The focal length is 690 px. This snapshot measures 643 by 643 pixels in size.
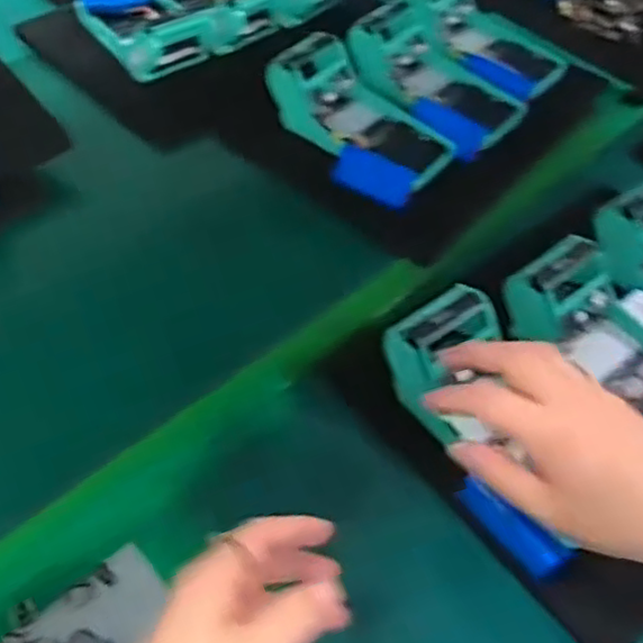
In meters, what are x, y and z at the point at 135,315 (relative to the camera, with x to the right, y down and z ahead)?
(-0.182, -0.007, 0.650)

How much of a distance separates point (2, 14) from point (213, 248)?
43.1 cm

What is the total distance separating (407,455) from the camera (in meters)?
0.504

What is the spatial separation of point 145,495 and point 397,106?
1.400 feet

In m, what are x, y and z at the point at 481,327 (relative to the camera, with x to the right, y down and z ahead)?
(0.110, 0.003, 0.507)

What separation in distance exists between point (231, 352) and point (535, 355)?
33.8 centimetres

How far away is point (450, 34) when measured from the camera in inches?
30.35

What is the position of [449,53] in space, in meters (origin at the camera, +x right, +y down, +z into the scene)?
(0.126, -0.275, 0.716)

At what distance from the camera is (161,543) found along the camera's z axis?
0.477 metres

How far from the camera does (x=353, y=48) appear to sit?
666mm

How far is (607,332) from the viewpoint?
1.835ft

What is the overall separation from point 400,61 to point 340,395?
378 mm

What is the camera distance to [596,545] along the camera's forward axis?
369 mm

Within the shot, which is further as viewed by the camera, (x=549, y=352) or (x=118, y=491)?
(x=118, y=491)

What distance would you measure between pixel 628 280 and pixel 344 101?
0.965 feet

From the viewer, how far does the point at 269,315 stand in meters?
0.653

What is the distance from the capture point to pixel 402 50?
70.5 centimetres

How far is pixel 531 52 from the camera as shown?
0.750 m

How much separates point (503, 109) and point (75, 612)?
0.577 metres
